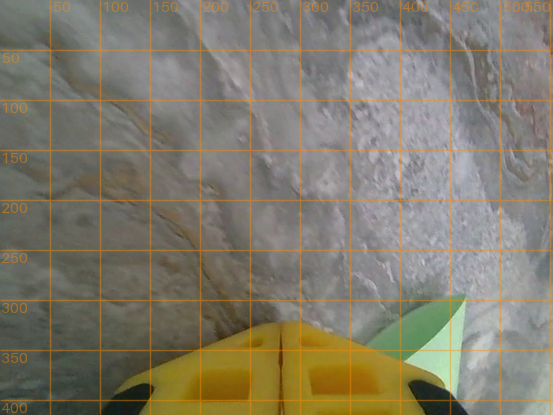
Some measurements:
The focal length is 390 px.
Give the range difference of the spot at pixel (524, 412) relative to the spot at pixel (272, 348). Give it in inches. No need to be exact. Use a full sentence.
Along the optical axis, the spot at pixel (524, 412) is offset behind the spot at pixel (272, 348) by 6 inches.
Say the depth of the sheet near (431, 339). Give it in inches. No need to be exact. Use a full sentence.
Looking through the camera, the sheet near (431, 339) is about 5 inches away.
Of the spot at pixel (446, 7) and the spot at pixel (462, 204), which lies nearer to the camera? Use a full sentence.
Comparing the spot at pixel (446, 7) with the spot at pixel (462, 204), the nearer to the camera is the spot at pixel (446, 7).
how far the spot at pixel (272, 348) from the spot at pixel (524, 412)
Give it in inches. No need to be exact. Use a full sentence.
Between the spot at pixel (272, 348) and the spot at pixel (524, 412), the distance is 9 inches.
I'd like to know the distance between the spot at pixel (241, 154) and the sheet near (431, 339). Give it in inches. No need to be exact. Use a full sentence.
The vector from the spot at pixel (241, 154) to the sheet near (431, 339) has a length of 3 inches.
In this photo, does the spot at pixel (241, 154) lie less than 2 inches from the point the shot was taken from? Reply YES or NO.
NO.
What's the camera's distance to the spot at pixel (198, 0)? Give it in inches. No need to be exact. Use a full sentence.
The spot at pixel (198, 0) sits 3 inches from the camera.
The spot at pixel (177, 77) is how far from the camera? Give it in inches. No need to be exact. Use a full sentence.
The camera sees the spot at pixel (177, 77) at a depth of 3 inches.
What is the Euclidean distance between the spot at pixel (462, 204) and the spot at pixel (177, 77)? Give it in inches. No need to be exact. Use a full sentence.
The spot at pixel (462, 204) and the spot at pixel (177, 77) are 4 inches apart.
